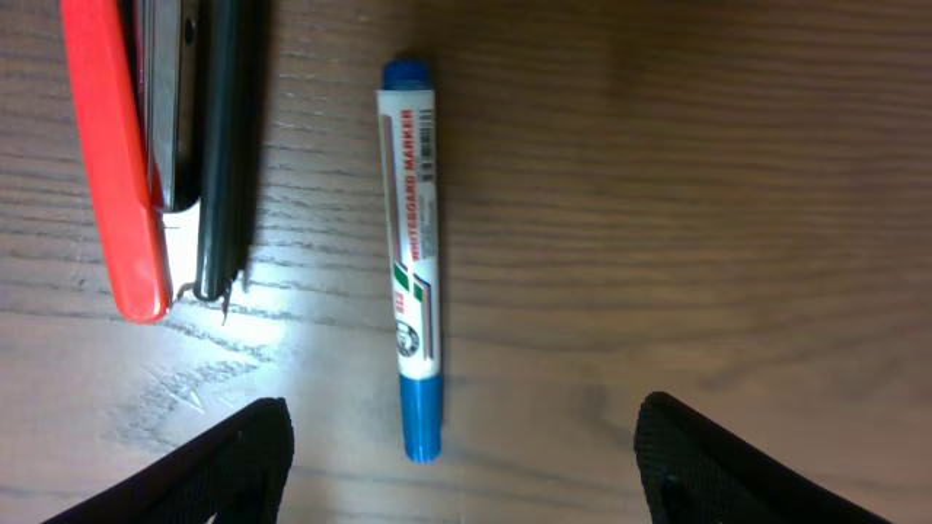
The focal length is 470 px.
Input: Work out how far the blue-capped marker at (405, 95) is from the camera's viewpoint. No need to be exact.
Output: I'd estimate 0.13 meters.
